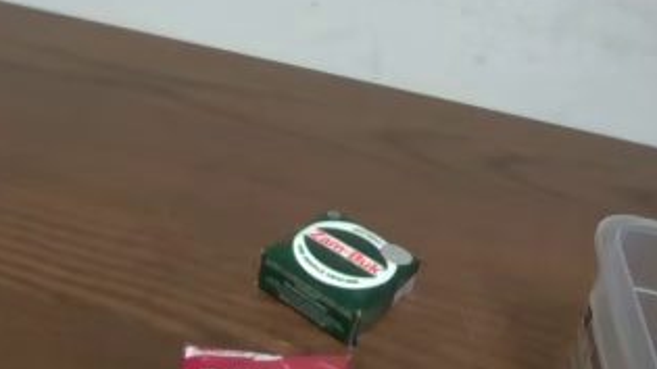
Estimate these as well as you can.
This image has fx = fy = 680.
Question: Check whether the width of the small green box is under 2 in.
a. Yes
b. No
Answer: b.

